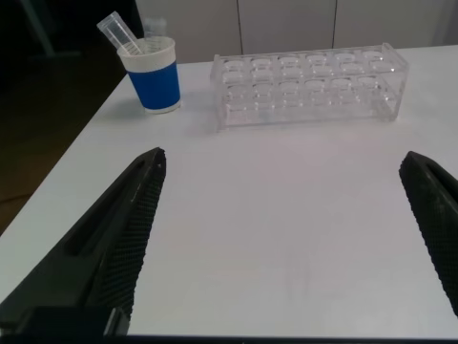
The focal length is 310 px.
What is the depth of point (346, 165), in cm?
34.3
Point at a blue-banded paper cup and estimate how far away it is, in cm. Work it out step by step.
Position in the image: (150, 67)
Edges: (148, 53), (166, 111)
Apparent size = √((166 - 148)² + (111 - 53)²) = 61 px
True size ≈ 8.6 cm
Distance from the camera = focal length · true size / apparent size = 310 · 8.6 / 61 = 43.7 cm
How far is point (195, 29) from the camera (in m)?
1.210
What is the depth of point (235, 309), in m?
0.228
